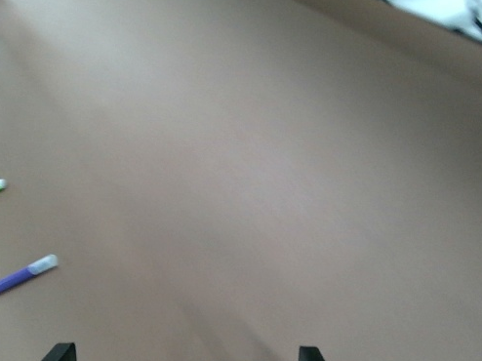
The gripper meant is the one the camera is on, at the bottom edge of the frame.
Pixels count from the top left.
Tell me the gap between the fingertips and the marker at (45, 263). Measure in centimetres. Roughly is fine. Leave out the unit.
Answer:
38
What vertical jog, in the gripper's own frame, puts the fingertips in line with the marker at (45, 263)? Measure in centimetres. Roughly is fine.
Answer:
down 4
